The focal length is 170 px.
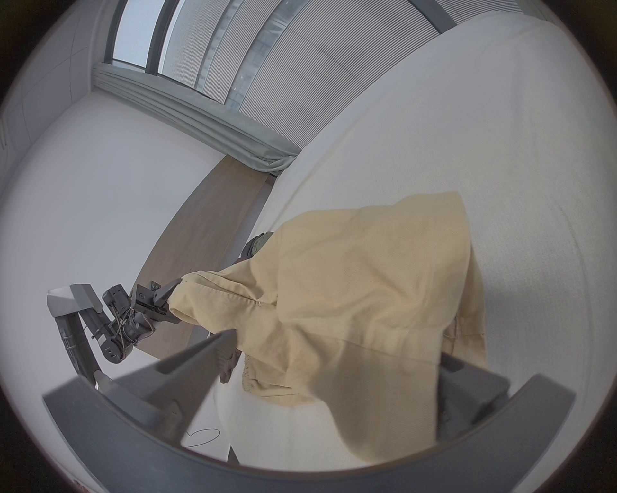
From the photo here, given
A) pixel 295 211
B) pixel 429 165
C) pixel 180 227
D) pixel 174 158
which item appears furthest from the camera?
pixel 174 158

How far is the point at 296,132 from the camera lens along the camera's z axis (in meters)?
1.094

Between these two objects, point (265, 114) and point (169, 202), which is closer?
point (169, 202)

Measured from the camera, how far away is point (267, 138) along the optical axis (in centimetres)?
105.3

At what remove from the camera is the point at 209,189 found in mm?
1003

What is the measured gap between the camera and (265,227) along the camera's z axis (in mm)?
704

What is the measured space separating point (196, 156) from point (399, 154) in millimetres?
1432

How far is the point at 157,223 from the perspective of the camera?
0.798 meters

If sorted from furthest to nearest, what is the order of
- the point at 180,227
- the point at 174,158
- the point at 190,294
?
the point at 174,158 > the point at 180,227 > the point at 190,294

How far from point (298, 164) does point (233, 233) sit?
580mm

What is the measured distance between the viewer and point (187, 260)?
81.9 centimetres

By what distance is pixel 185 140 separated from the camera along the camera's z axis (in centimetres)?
102.6

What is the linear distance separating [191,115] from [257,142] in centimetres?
57.1

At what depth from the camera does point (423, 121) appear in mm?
191

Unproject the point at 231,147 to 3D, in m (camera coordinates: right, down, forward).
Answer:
(-0.568, -0.747, 1.072)

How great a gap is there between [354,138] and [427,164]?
0.294 metres

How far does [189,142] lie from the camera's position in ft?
3.418

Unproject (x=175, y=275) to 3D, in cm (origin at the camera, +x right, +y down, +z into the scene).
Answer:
(-72.0, 15.1, 75.7)

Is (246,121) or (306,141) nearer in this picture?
(246,121)

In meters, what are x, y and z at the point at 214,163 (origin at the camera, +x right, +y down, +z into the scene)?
(-0.728, -0.661, 1.121)

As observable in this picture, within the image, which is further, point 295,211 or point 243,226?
point 243,226

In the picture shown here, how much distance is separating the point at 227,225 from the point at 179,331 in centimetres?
68.4

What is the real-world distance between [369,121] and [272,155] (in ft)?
3.124
